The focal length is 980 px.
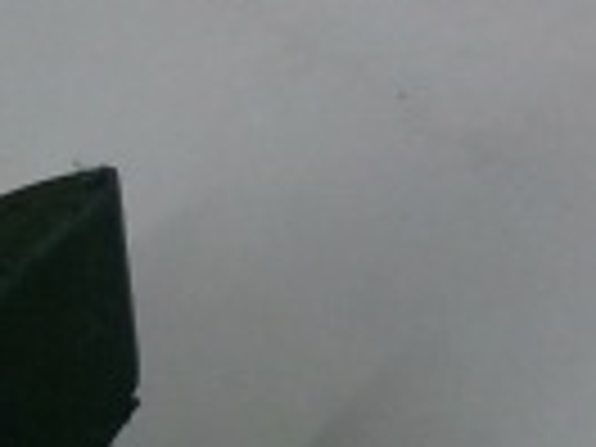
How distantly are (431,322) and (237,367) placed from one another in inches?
1.03

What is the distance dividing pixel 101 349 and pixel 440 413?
53mm

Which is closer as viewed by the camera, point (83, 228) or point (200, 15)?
point (83, 228)

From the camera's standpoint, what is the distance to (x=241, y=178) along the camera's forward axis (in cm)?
14.9

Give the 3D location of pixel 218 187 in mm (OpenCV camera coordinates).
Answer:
(-11, -6, 149)

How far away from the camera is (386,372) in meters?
0.130

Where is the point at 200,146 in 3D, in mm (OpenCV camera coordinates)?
(-14, -12, 153)

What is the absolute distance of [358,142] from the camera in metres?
0.152

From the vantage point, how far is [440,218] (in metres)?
0.143

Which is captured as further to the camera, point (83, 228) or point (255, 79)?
point (255, 79)

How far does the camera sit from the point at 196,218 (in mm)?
146

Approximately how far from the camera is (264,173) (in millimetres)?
150

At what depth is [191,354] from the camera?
13.4cm

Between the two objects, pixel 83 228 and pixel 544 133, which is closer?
pixel 83 228

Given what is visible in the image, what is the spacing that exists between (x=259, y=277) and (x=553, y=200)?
44 millimetres

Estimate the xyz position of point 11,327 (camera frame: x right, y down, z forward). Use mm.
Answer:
(-20, 7, 78)

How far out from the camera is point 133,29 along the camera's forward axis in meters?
0.168

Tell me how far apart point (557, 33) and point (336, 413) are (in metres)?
0.077

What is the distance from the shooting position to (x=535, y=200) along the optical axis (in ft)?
0.471

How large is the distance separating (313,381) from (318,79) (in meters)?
0.053

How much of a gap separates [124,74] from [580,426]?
90 mm
